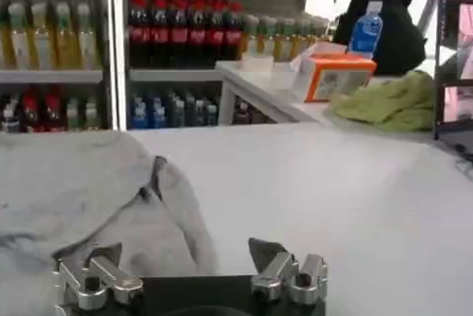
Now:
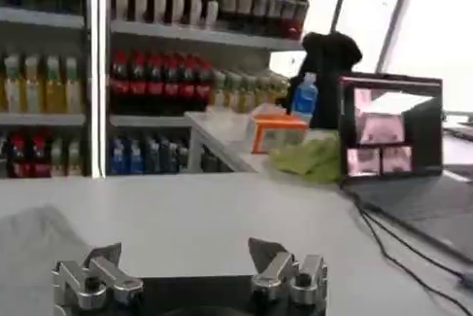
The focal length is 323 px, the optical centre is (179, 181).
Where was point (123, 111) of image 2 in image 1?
[144, 64]
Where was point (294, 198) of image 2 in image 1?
[378, 151]
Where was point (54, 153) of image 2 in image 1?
[70, 114]
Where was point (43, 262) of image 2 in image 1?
[69, 240]
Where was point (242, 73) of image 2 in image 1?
[277, 15]
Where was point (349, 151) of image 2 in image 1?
[446, 89]
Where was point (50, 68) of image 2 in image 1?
[59, 15]
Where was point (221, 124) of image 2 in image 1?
[260, 73]
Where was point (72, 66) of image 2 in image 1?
[84, 12]
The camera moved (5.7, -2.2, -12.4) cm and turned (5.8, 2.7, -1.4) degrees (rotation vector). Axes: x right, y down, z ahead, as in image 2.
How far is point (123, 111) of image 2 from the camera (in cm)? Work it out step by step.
Same point in image 1: (144, 64)
Lens distortion: small
Without the rotation = (144, 64) rotated by (-5.8, -2.7, 1.4) degrees = (132, 98)
Shift in y = 98 − 111 = -13 px
Pixels from centre = 98 − 181 = -83 px
Depth = (focal length × move down − pixels from centre × move ahead) / shift = (323 × (-2.2) − (-83) × (-12.4)) / (-13) = (-710.6 − 1029.2) / (-13) = -1739.8 / (-13) = 133.8 cm
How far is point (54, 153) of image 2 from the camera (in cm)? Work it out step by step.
Same point in image 1: (70, 114)
Lens distortion: small
Without the rotation = (70, 114) rotated by (-5.8, -2.7, 1.4) degrees = (56, 144)
Shift in y = 144 − 153 = -9 px, too small to triangulate
Depth ≈ 131.0 cm
